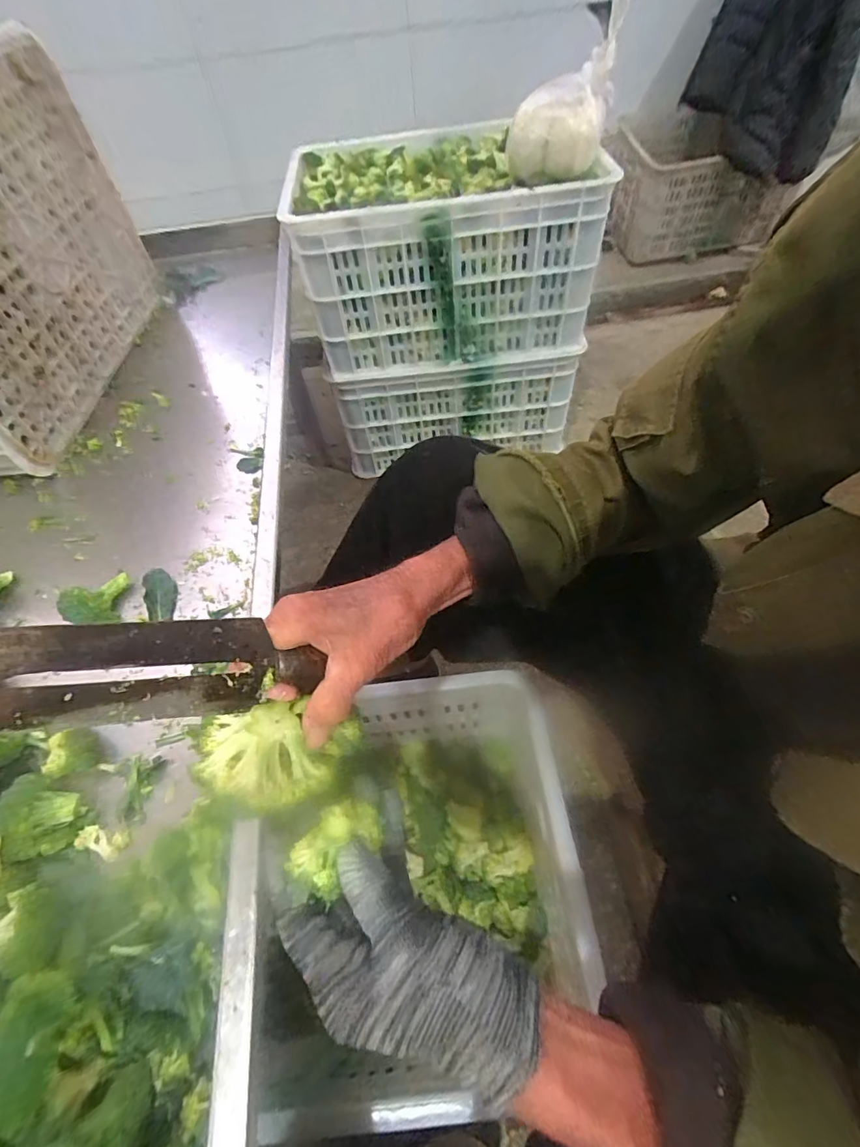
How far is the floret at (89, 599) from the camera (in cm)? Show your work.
Edge pixels: (56, 607), (132, 585)
Physical size ≈ 8.2 cm
Size in the image = √((132 - 56)² + (607 - 585)²) = 79 px
Focal length ≈ 480 px
Depth = focal length · physical size / size in the image = 480 · 8.2 / 79 = 49.8 cm
